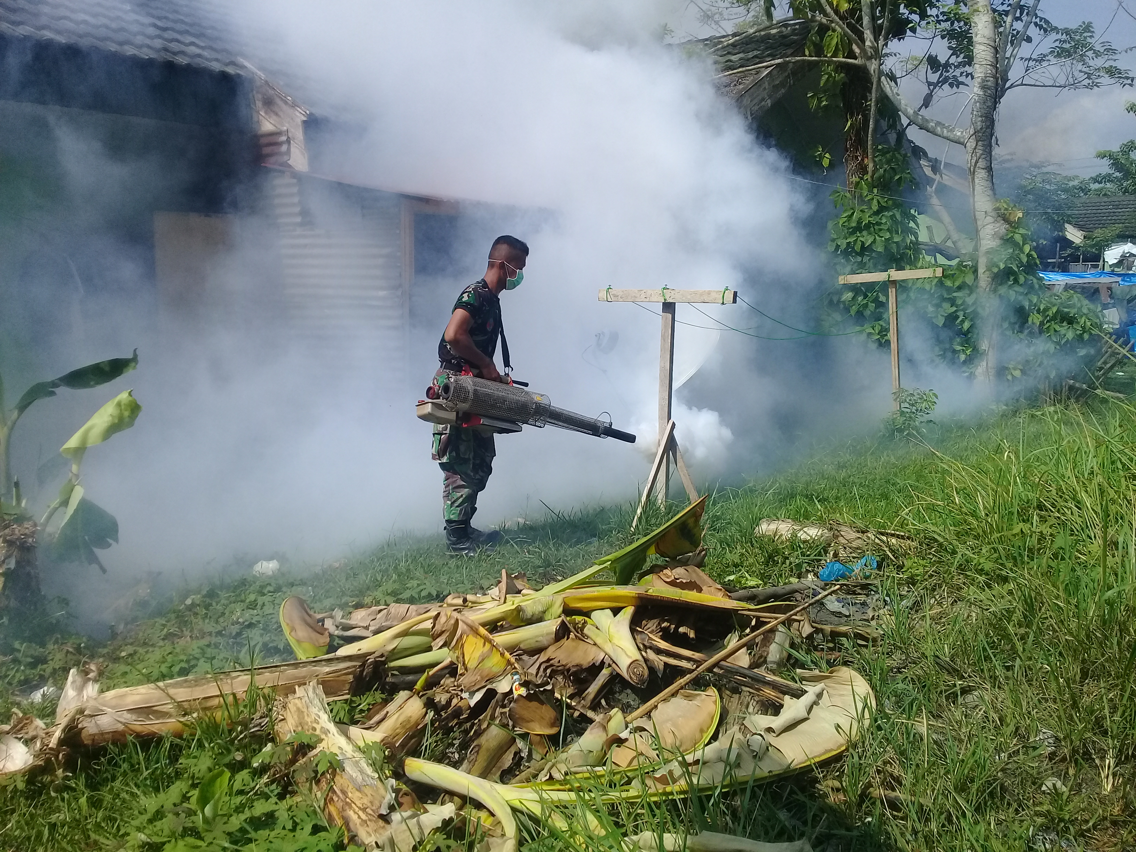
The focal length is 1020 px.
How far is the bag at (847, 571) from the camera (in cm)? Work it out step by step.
Edge pixels: (818, 574), (877, 563)
Real size ≈ 26.7 cm
Apparent size = √((877 − 818)² + (574 − 563)²) = 60 px
Distance = focal length × real size / apparent size = 1020 × 26.7 / 60 = 453.9 cm
